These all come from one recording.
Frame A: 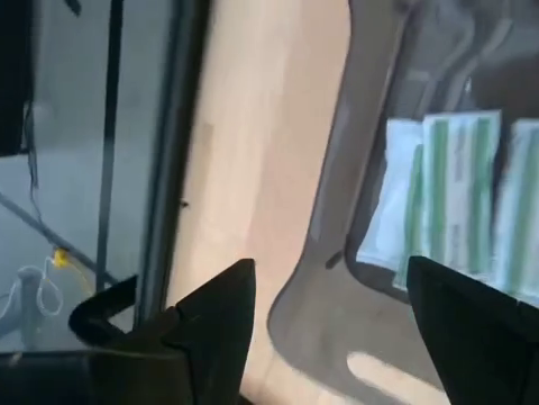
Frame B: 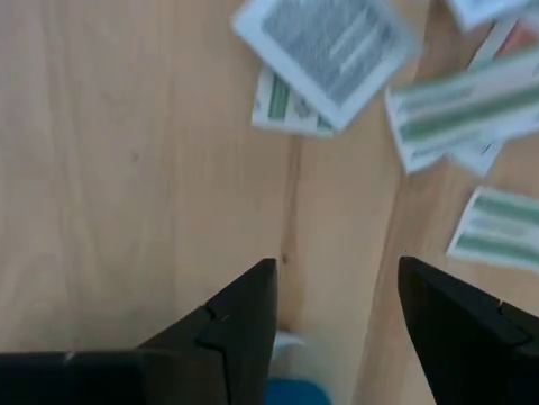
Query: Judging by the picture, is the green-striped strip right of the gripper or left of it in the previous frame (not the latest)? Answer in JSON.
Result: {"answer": "right"}
